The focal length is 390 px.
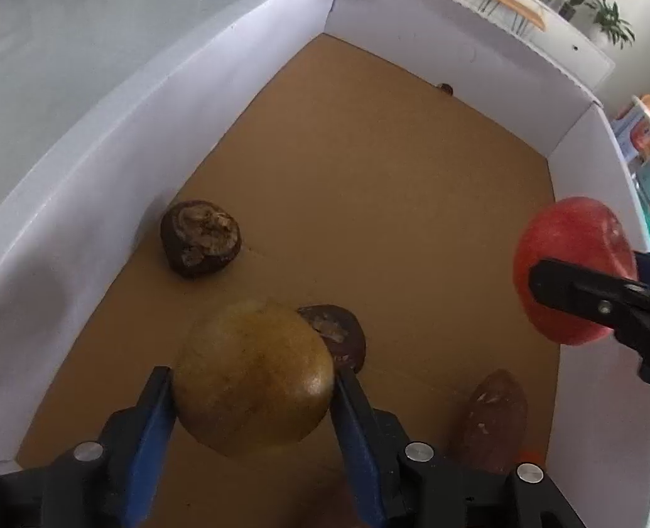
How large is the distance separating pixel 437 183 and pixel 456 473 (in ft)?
0.825

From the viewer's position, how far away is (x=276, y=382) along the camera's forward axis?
0.310 feet

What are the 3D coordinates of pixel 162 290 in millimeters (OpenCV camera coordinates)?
(-83, 13, 187)

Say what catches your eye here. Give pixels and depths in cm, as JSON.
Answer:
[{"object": "white-walled box", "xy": [130, 126], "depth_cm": 12.2}, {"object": "yellow-brown fruit", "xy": [253, 377], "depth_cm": 9.3}]

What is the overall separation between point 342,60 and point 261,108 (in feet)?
0.410

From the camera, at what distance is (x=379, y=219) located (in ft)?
0.832

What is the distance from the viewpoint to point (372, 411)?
0.309 feet

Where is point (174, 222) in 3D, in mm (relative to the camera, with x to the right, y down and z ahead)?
(-73, -21, 180)

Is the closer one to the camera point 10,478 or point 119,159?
point 10,478

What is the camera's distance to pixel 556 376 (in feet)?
0.812

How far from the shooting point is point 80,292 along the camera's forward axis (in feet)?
0.474

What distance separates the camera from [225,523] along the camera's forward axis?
0.145 m

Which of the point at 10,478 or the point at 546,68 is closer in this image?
the point at 10,478

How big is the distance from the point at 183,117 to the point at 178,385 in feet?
0.420

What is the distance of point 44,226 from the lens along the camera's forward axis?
96 mm

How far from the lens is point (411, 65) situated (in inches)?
14.26

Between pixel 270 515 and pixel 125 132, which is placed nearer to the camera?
pixel 125 132

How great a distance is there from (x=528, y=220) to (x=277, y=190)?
22.7cm
